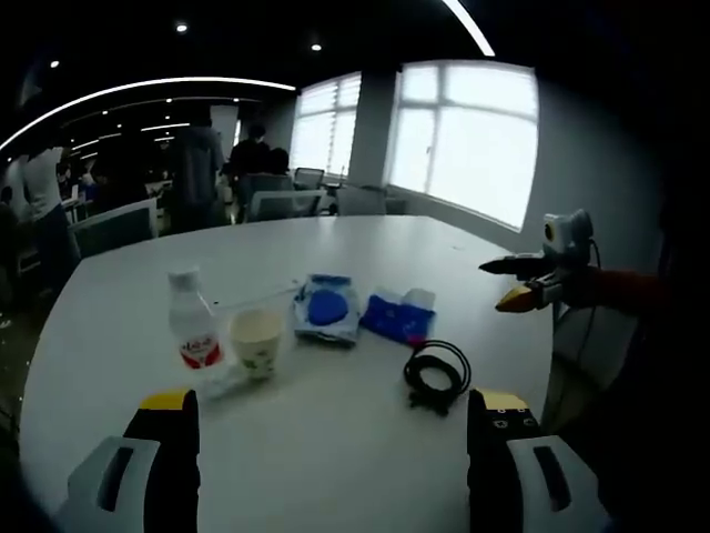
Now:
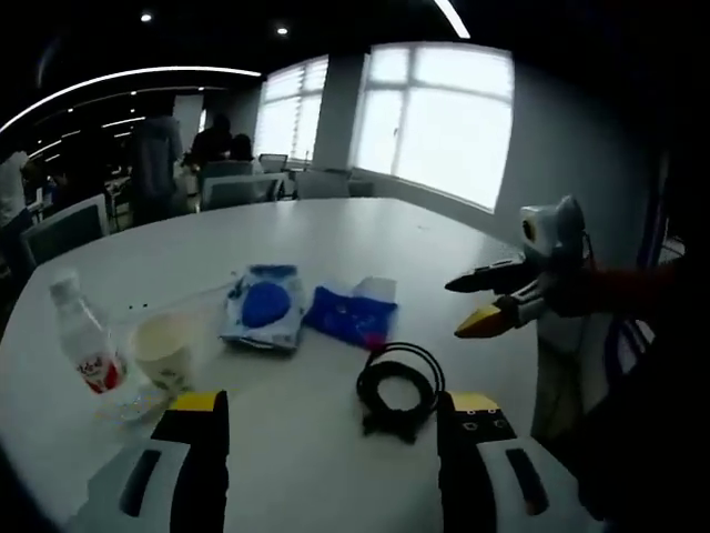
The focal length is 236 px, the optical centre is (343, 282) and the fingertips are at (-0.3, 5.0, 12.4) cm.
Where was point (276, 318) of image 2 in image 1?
[338, 318]
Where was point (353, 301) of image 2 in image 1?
[400, 308]
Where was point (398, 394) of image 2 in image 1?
[435, 379]
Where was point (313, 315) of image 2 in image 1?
[367, 318]
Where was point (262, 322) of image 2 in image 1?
[327, 321]
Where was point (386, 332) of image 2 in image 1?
[426, 333]
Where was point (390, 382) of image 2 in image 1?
[429, 370]
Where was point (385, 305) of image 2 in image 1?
[425, 312]
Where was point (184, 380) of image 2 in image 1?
[272, 362]
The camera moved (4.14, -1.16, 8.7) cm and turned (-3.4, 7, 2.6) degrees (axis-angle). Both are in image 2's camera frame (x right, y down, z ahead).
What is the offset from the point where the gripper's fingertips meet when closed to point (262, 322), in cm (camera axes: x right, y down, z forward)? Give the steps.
Same point in image 1: (327, 321)
Lens distortion: too large to triangulate
Depth: about 32.5 cm
Right of the camera: about -11.8 cm
Down from the camera: about 5.8 cm
From the fingertips = (right, down, depth) - fingertips = (-11.8, 5.8, 32.5) - (-0.3, 5.0, 12.4) = (-11.5, 0.8, 20.1) cm
Is that point where the fingertips would close? no
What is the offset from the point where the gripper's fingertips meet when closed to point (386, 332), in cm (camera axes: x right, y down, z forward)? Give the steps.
Same point in image 1: (426, 333)
Lens distortion: too large to triangulate
Depth: about 35.2 cm
Right of the camera: about 6.5 cm
Down from the camera: about 7.7 cm
From the fingertips = (right, down, depth) - fingertips = (6.5, 7.7, 35.2) - (-0.3, 5.0, 12.4) = (6.8, 2.7, 22.8) cm
Is that point where the fingertips would close? no
